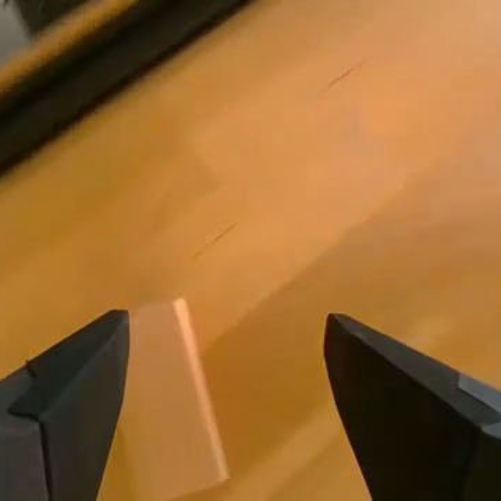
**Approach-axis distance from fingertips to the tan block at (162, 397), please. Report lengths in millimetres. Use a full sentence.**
The fingertips would draw level with the tan block at (162, 397) after a forward move of 45 millimeters.

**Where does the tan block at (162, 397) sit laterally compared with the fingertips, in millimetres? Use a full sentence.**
The horizontal offset in the image from the tool tip to the tan block at (162, 397) is 20 millimeters left.

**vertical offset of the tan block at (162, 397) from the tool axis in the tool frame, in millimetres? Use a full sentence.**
On the wrist cam picture, the tan block at (162, 397) is away from where the fingers aim, vertically, by 53 millimeters down.

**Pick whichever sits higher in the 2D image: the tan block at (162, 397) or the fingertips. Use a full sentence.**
The fingertips are higher in the 2D image.

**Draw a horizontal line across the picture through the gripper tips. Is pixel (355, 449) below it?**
Yes.

